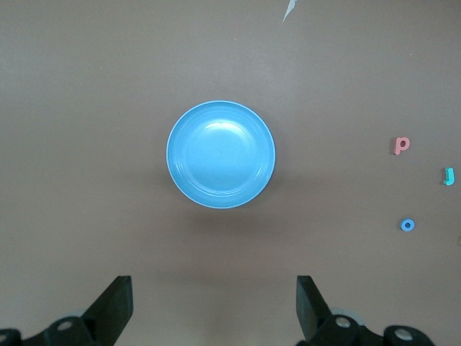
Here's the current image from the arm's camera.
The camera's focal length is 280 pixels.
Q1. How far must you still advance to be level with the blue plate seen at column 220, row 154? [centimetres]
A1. 36.8 cm

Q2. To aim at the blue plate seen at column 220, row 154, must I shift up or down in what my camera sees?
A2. up

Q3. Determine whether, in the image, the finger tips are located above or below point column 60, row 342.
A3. above

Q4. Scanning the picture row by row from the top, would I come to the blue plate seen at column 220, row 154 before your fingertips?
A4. yes

